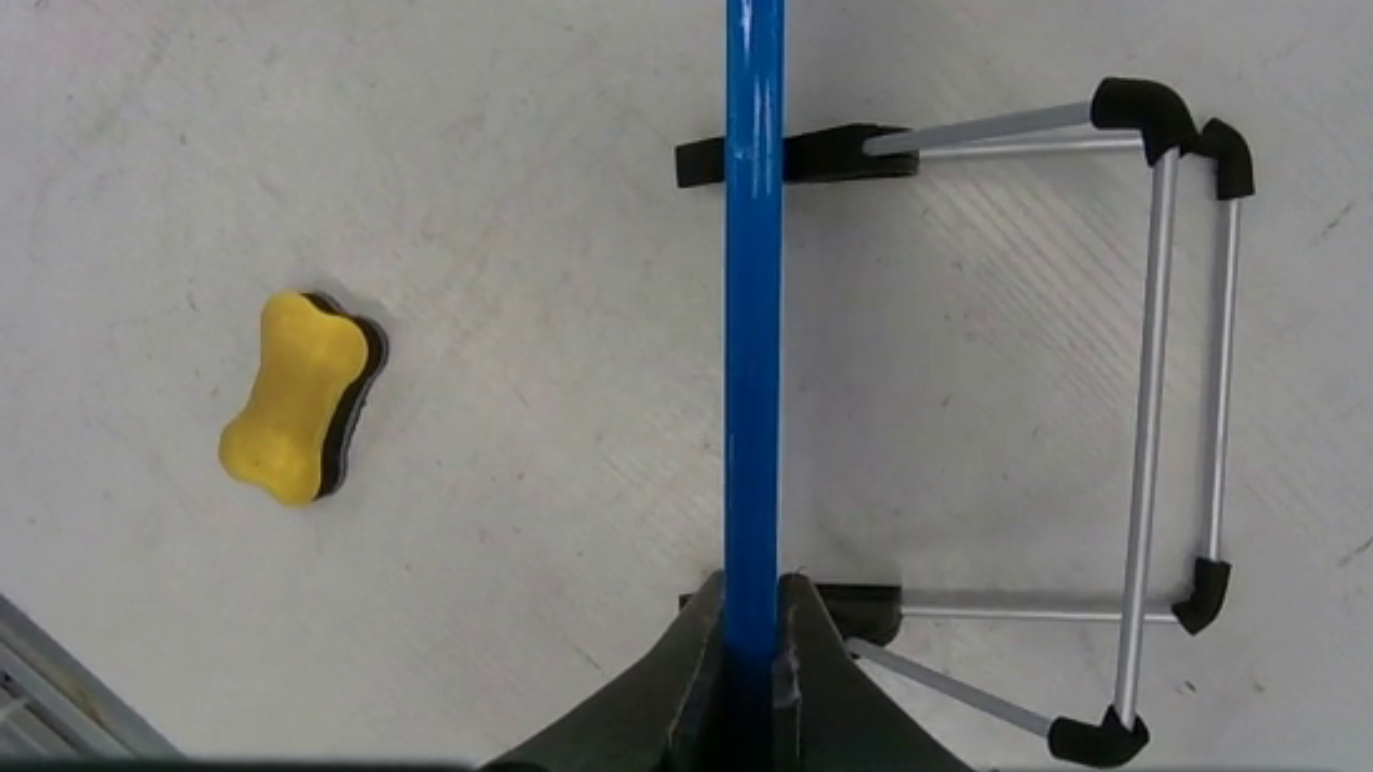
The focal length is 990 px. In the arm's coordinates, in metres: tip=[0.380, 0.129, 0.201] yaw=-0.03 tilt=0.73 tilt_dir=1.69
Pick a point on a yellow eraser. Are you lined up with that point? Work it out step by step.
Yellow eraser: pixel (286, 442)
Going straight down, the gripper lands at: (856, 443)
Error right in the picture ~ -0.198 m
Error up in the picture ~ -0.003 m
Picture right, in the arm's axes = (cos(yaw), sin(yaw)) = (cos(-0.03), sin(-0.03)) = (1.000, -0.030)
Picture up, in the arm's axes = (-sin(yaw), cos(yaw)) = (0.030, 1.000)
Move = error right * picture right + error up * picture up = -0.198 * (1.000, -0.030) + (-0.003) * (0.030, 1.000) = (-0.198, 0.003) m
Goal = tip + move = (0.380, 0.129) + (-0.198, 0.003) = (0.182, 0.132) m
Distance to move = sqrt((-0.198)**2 + 0.003**2) = 0.198 m
Lined up (within 0.02 m)? 0.198 >= 0.02, so no
